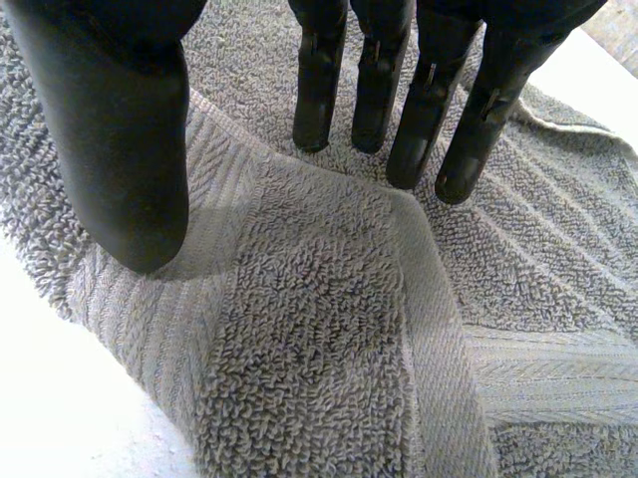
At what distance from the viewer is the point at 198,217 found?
0.132m

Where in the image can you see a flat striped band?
[439,329]

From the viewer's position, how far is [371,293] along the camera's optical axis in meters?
0.132

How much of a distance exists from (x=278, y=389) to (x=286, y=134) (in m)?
0.102

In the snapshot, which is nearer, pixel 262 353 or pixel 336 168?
pixel 262 353

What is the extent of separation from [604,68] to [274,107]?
0.491 meters

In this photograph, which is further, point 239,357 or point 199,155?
point 199,155

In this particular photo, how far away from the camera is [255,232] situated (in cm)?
13.5

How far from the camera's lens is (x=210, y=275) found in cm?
12.2

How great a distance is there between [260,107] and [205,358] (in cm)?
10.8

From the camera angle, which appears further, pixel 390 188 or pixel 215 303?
pixel 390 188

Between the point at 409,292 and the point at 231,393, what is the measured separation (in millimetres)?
68

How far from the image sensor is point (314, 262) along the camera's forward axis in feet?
0.437

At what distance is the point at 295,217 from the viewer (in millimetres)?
143

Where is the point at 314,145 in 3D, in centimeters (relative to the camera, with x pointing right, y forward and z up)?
(0.0, 16.0, 3.7)

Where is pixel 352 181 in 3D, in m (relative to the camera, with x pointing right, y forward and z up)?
(0.015, 0.160, 0.022)

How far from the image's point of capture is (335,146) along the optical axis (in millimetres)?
168

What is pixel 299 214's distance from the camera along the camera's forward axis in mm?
144
